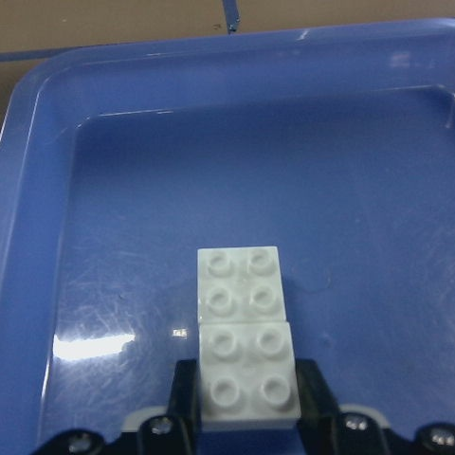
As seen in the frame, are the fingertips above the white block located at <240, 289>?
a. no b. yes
a. no
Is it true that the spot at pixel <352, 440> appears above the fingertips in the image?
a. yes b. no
b. no
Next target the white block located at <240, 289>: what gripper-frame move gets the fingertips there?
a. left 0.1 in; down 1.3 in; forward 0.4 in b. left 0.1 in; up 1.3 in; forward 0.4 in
b. left 0.1 in; up 1.3 in; forward 0.4 in
